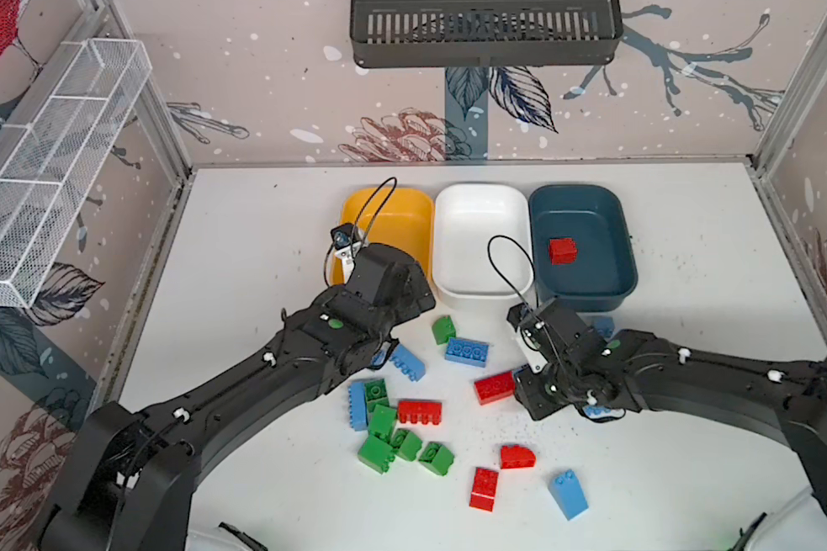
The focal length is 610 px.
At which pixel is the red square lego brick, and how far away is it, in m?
(564, 250), 1.063 m
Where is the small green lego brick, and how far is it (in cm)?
(443, 328), 97.3 cm
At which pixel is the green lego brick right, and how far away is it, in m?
(435, 456), 0.843 m
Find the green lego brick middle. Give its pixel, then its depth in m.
(406, 444), 0.852 m
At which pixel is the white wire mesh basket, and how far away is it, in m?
(32, 212), 0.753 m
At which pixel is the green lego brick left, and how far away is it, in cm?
(378, 455), 84.9 cm
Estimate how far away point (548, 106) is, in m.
1.196
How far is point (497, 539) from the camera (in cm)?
81.5
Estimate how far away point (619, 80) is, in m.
1.143
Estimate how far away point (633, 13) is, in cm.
103.2
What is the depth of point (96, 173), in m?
0.801
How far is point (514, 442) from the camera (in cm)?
86.5
